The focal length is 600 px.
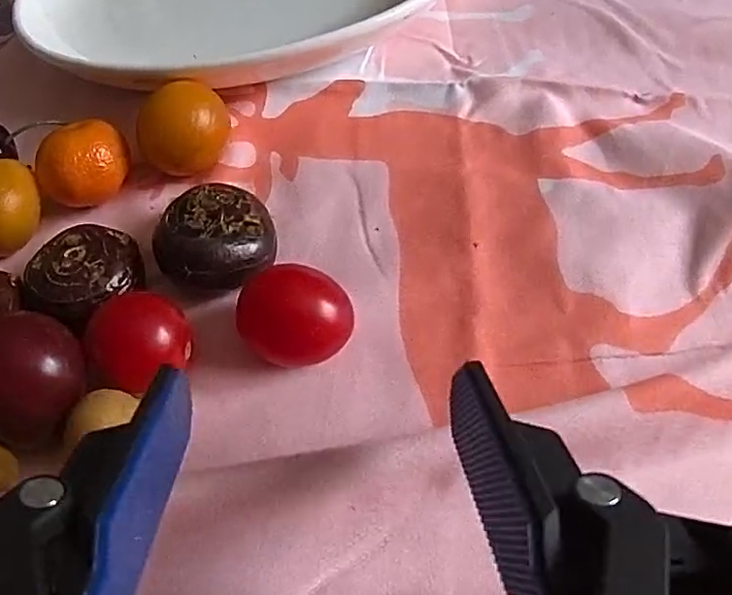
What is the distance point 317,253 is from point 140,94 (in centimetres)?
12.7

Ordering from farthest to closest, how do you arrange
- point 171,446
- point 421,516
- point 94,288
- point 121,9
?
point 121,9 → point 94,288 → point 421,516 → point 171,446

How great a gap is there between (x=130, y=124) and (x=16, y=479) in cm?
16.0

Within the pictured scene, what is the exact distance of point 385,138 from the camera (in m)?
0.228

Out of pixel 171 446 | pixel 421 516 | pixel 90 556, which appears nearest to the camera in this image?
pixel 90 556

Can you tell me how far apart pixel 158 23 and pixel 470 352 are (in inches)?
9.20

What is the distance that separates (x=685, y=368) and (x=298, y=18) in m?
0.233

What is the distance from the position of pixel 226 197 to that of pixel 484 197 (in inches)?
3.55

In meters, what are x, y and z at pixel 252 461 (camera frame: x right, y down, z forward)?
(-0.031, 0.046, 0.161)

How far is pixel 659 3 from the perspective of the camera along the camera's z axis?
27.2 centimetres

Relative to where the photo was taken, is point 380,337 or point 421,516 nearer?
point 421,516

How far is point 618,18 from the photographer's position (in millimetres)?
265

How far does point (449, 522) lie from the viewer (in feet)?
0.478

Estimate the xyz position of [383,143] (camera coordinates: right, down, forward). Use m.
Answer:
(0.007, -0.060, 0.227)

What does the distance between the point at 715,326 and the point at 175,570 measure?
178mm

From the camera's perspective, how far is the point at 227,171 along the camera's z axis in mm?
224

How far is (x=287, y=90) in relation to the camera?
0.800ft

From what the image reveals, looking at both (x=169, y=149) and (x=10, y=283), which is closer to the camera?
(x=10, y=283)

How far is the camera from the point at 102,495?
0.077 metres

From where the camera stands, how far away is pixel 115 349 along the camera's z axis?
0.518ft

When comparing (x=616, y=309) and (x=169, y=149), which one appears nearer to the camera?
(x=616, y=309)

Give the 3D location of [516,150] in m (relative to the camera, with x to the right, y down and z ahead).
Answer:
(0.059, -0.055, 0.220)

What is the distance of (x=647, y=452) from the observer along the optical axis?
0.485 feet
